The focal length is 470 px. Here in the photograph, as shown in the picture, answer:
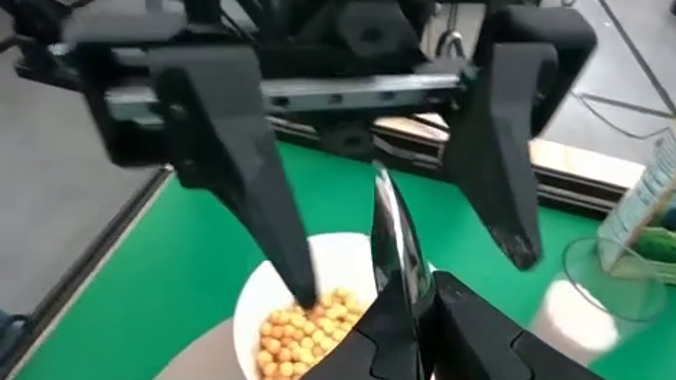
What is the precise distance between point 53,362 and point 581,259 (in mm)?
464

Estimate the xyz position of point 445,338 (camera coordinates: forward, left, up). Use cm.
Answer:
(8.4, -2.0, -2.7)

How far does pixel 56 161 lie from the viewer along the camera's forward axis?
177.7 cm

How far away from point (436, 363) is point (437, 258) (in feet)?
1.534

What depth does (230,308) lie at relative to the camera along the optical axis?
1.527 feet

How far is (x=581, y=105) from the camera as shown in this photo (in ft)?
8.075

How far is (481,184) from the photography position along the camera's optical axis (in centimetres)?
17.2

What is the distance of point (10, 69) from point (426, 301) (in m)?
2.604

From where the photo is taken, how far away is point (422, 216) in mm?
597

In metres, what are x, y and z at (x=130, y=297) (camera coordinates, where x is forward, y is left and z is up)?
(0.464, 0.198, -0.104)

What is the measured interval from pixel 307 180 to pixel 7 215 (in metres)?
1.377

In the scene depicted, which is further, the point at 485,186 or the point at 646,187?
the point at 646,187

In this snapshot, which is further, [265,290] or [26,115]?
[26,115]

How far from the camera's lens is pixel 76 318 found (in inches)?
17.42

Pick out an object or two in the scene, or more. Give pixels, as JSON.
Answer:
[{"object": "silver spoon", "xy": [397, 243]}]

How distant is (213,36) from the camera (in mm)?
143

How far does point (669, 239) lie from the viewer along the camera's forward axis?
497mm

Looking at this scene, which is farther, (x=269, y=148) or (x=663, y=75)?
(x=663, y=75)
